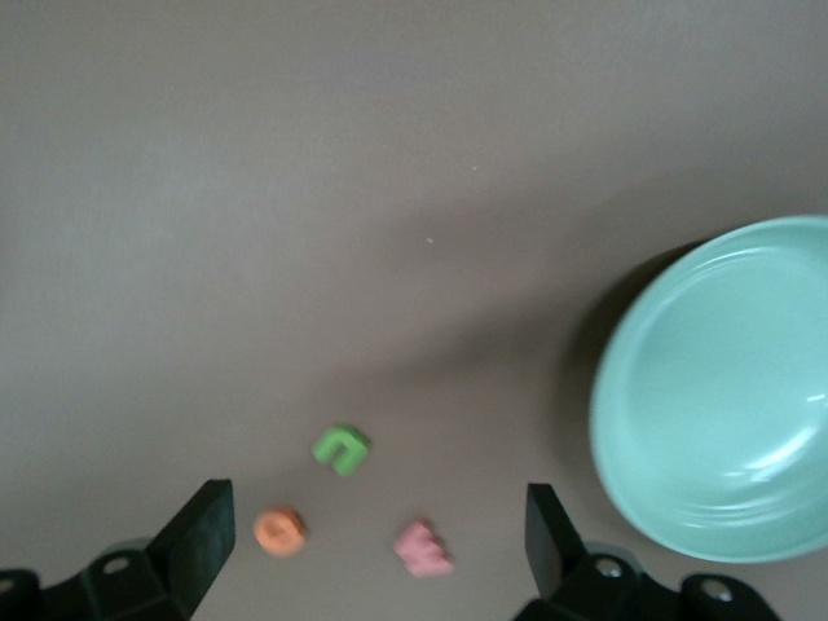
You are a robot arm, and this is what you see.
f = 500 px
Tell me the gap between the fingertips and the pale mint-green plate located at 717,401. 8.7 in
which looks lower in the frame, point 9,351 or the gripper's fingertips the gripper's fingertips
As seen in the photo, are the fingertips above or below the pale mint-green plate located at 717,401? below
